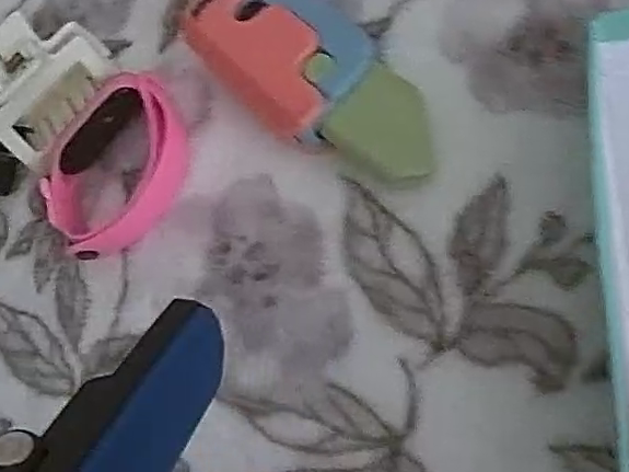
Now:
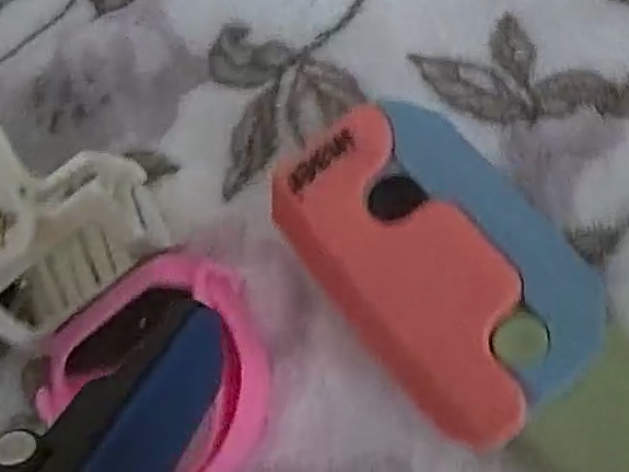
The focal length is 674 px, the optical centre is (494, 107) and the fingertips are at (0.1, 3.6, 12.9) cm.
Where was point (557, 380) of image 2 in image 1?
[341, 82]
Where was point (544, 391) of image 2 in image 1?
[334, 91]
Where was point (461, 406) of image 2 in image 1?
[285, 108]
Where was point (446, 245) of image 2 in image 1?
[276, 25]
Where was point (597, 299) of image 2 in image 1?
[364, 41]
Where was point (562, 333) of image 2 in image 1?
[343, 57]
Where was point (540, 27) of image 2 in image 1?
out of view
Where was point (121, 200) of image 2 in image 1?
[96, 52]
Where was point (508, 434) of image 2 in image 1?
[312, 115]
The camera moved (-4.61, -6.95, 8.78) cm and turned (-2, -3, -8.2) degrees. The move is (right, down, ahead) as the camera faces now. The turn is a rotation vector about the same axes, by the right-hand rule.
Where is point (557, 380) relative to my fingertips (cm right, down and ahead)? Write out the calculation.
Same point in image 1: (341, 82)
Lens distortion: large, but it mostly cancels out here
Without the rotation = (341, 82) rotated by (2, 3, 8.2) degrees = (384, 40)
Disparity in y = 40 - 380 = -340 px
Pixels from centre = 40 - 107 = -67 px
Depth = (focal length · move down - pixels from centre · move ahead) / disparity = (674 · (-6.95) - (-67) · 8.78) / (-340) = (-4684.3 - (-588.26)) / (-340) = -4096.04 / (-340) = 12.0 cm
Right of the camera ≈ 1.2 cm
Down from the camera ≈ 5.2 cm
From the fingertips = (right, down, depth) - fingertips = (1.2, 5.2, 12.0) - (0.1, 3.6, 12.9) = (1.1, 1.6, -0.9) cm
Between the fingers? maybe
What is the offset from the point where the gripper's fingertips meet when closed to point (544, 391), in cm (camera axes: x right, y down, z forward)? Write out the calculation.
Same point in image 1: (334, 91)
Lens distortion: large, but it mostly cancels out here
Without the rotation = (334, 91) rotated by (2, 3, 8.2) degrees = (376, 48)
Disparity in y = 48 - 391 = -343 px
Pixels from centre = 48 - 107 = -59 px
Depth = (focal length · move down - pixels from centre · move ahead) / disparity = (674 · (-6.95) - (-59) · 8.78) / (-343) = (-4684.3 - (-518.02)) / (-343) = -4166.28 / (-343) = 12.1 cm
Right of the camera ≈ 0.9 cm
Down from the camera ≈ 5.4 cm
From the fingertips = (right, down, depth) - fingertips = (0.9, 5.4, 12.1) - (0.1, 3.6, 12.9) = (0.8, 1.8, -0.8) cm
Between the fingers? maybe
